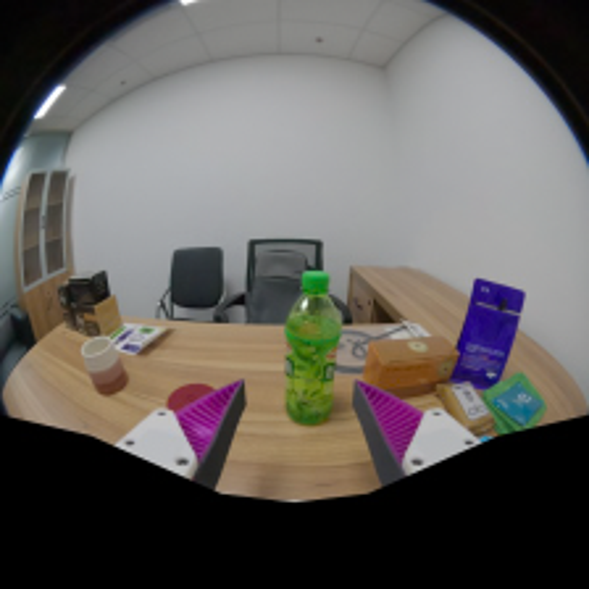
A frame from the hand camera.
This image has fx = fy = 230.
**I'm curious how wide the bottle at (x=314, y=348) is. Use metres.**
Approximately 0.050 m.

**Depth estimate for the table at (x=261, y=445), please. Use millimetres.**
Approximately 266 mm.

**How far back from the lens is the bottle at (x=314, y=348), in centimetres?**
Approximately 24.3 cm.

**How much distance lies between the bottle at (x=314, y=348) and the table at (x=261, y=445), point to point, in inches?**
Approximately 6.6 in.

